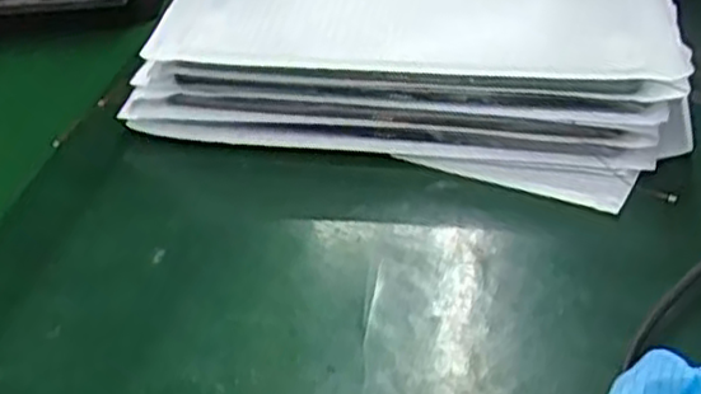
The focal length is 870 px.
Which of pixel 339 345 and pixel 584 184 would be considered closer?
pixel 339 345

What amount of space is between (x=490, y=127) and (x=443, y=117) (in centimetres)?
2.5

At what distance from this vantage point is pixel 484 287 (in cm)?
39.0

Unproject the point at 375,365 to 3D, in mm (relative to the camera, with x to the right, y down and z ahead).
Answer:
(10, 69, 357)

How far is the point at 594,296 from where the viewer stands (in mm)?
384

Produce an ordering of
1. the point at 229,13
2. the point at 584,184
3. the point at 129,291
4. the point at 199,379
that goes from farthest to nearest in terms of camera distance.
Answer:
the point at 229,13
the point at 584,184
the point at 129,291
the point at 199,379

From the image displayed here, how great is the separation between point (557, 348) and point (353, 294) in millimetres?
91

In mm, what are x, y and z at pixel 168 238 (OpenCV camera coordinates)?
(-88, 20, 428)

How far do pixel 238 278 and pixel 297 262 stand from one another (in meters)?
0.028

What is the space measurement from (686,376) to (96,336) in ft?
0.798

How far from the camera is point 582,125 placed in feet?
1.455

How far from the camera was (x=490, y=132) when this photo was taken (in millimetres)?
454

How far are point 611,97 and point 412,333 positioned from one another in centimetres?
16.4

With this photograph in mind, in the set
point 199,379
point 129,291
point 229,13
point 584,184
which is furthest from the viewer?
point 229,13

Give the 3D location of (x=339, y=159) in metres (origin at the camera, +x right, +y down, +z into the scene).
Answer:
(-0.006, -0.021, 0.477)

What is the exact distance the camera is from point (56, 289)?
0.402 m

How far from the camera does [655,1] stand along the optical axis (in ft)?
1.715

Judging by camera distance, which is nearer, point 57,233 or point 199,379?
point 199,379

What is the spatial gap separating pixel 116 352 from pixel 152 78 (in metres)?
0.171

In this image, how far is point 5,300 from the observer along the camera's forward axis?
399 millimetres

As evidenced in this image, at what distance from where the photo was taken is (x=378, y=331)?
37.3cm

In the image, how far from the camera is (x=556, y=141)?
45.0 cm

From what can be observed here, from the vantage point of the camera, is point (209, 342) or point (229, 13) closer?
point (209, 342)
